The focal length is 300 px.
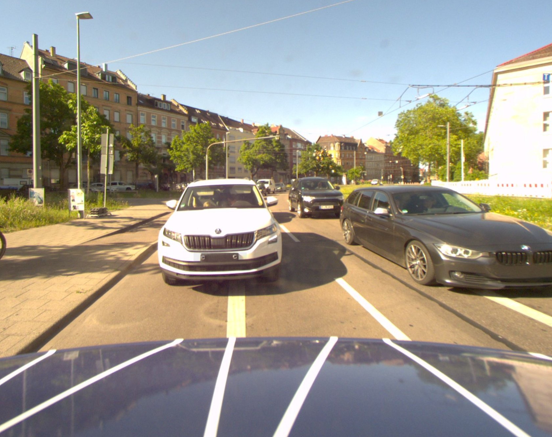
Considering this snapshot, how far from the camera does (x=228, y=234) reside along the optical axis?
13.7ft

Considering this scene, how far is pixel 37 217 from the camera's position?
966 centimetres

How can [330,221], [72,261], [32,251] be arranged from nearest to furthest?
[72,261]
[32,251]
[330,221]

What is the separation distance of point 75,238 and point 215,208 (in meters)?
5.81

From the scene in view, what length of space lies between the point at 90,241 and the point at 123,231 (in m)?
1.90

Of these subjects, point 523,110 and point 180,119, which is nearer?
point 523,110

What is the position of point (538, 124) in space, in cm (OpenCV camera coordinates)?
(2476, -920, 3216)

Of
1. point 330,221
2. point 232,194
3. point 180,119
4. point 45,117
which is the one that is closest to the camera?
point 232,194

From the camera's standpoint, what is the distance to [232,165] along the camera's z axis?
77.3 metres

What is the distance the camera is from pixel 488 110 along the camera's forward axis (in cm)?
5219

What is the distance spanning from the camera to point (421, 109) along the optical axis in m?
58.6

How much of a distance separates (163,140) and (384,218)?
58653mm

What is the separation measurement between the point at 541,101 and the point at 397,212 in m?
36.0

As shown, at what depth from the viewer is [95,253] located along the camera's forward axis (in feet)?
21.9

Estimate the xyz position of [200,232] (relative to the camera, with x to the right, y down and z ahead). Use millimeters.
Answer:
(-1120, 193, 4253)

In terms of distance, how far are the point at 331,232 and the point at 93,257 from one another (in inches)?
269

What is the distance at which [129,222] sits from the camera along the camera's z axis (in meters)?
11.9

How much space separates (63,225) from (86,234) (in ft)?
6.98

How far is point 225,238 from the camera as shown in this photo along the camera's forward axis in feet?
13.2

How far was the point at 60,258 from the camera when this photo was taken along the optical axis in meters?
6.07

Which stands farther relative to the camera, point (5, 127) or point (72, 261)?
point (5, 127)

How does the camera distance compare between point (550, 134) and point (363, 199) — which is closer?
point (363, 199)

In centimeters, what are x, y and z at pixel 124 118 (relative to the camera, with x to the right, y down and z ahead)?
(-2734, -1773, 4889)
